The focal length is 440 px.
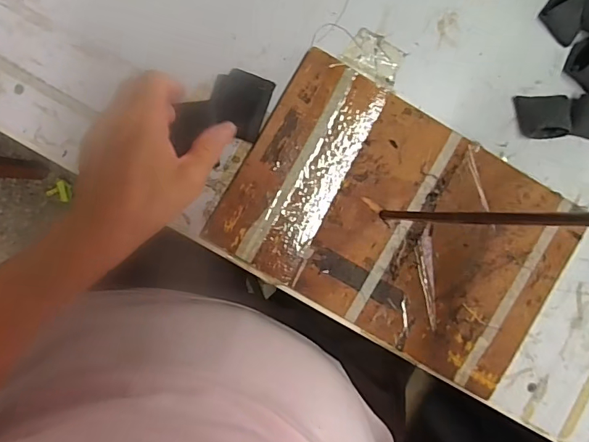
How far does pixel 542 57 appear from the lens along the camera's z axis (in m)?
0.382

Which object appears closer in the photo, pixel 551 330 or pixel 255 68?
pixel 255 68

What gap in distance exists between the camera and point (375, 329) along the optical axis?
0.370m

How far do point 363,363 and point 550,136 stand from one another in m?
0.262

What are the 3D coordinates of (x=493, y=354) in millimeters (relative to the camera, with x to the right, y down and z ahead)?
(163, 108, 381)

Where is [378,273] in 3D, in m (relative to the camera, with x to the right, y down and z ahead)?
(0.067, 0.041, 0.366)

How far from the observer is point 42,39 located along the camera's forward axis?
338mm

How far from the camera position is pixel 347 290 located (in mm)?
364

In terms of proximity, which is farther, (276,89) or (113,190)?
(276,89)

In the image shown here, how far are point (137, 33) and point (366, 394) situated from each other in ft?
1.249

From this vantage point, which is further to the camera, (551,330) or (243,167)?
(551,330)

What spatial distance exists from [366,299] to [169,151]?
0.645 ft

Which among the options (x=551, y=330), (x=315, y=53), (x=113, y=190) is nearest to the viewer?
(x=113, y=190)

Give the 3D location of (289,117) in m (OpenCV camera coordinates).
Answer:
(-0.005, -0.084, 0.351)

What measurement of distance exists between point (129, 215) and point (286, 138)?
14.4 cm

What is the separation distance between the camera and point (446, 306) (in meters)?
0.375

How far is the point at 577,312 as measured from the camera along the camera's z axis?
1.308ft

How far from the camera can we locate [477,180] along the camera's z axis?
370 millimetres

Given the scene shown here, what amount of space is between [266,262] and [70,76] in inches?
8.65

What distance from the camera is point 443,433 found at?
90.2cm

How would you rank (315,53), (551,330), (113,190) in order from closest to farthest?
(113,190) < (315,53) < (551,330)

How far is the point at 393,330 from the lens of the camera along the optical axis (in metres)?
0.371

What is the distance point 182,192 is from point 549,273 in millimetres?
307
